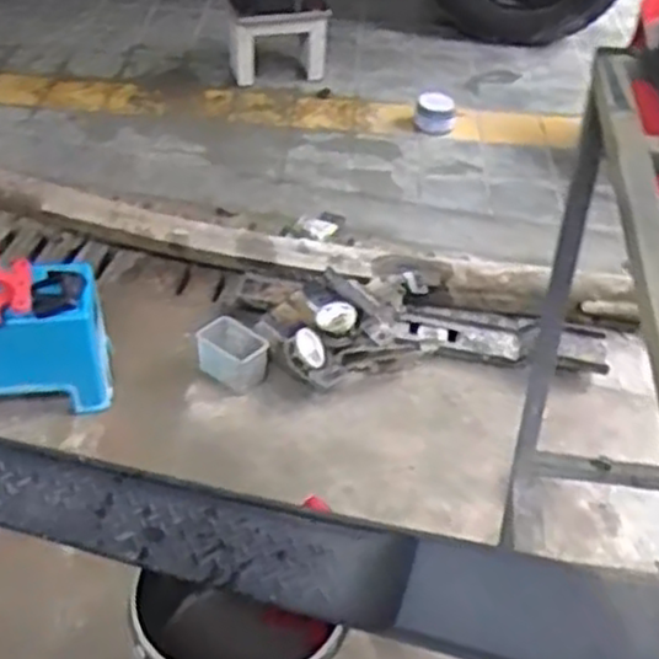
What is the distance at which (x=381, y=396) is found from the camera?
80.79 inches

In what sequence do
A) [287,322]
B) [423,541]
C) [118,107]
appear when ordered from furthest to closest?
[118,107] → [287,322] → [423,541]

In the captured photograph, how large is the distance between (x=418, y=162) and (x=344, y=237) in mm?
351

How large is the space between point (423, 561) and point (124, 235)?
1.424 meters

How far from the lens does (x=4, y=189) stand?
7.674 feet

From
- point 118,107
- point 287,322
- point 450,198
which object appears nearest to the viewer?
point 287,322

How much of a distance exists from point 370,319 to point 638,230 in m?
1.303

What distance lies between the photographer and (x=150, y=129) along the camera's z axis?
2.767 metres

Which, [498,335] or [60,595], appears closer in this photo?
[60,595]

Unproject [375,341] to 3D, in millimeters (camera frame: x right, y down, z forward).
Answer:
(103, 24, 2025)

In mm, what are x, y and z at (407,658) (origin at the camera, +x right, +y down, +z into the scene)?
(128, 544, 1533)

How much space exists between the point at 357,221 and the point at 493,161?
455mm

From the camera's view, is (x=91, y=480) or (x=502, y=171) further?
(x=502, y=171)

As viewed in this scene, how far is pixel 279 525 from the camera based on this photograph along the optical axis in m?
1.289

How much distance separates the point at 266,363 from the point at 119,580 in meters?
0.607

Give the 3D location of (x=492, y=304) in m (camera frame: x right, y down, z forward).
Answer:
(0.398, -0.064, 2.206)

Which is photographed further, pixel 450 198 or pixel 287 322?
pixel 450 198

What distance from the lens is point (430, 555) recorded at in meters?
1.221

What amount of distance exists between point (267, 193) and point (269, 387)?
679mm

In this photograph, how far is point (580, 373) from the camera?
82.14 inches

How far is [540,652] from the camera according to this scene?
113.7 centimetres

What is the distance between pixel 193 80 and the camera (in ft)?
9.326

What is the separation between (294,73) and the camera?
2872mm
